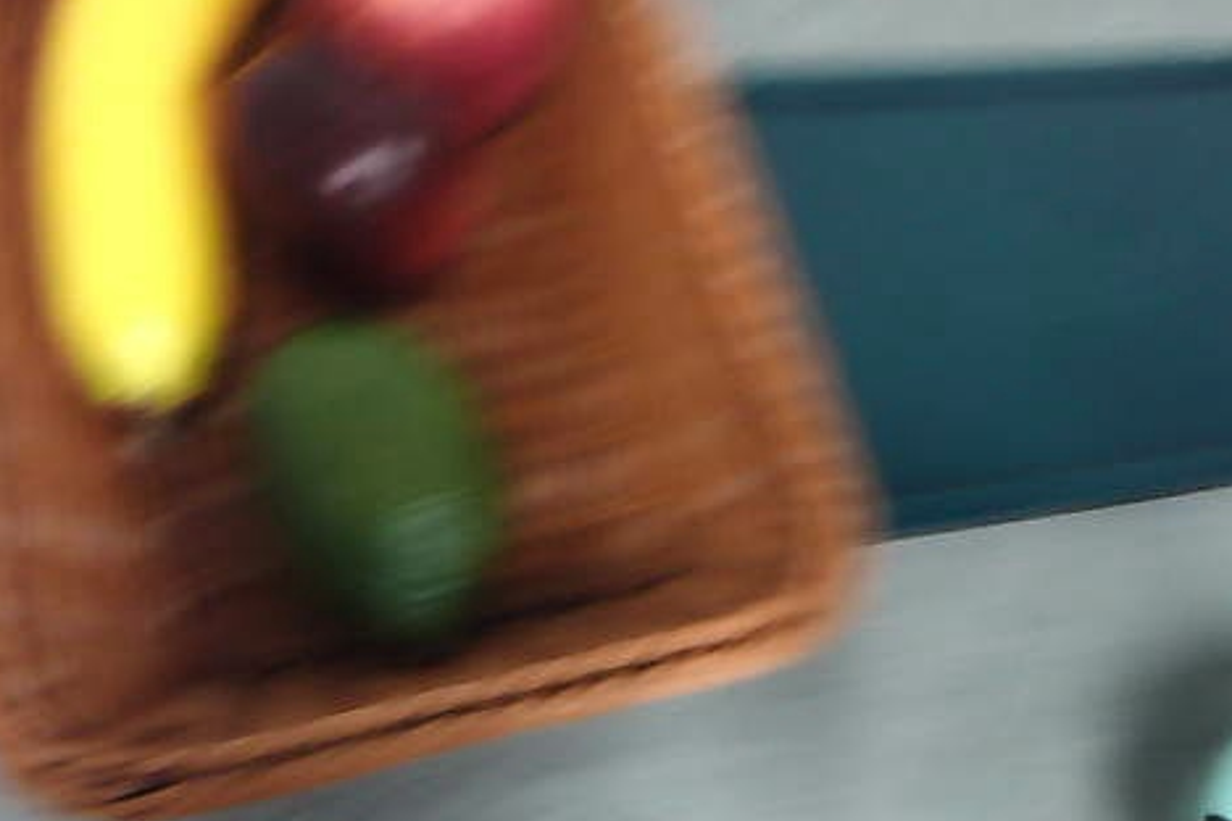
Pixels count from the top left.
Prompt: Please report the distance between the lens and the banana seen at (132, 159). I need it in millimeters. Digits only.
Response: 286

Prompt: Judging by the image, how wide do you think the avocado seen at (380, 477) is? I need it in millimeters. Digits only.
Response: 51

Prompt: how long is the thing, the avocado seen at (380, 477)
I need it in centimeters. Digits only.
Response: 7.8

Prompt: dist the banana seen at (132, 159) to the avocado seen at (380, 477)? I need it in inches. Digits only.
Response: 4.0

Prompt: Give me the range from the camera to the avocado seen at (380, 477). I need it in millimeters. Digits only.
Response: 271

